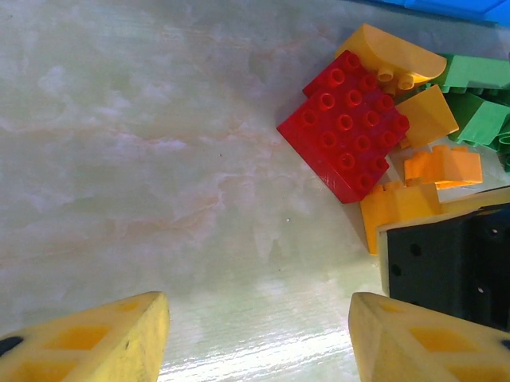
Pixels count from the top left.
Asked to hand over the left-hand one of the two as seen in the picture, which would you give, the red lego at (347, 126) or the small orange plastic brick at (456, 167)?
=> the red lego
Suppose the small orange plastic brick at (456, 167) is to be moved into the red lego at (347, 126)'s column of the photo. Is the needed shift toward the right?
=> no
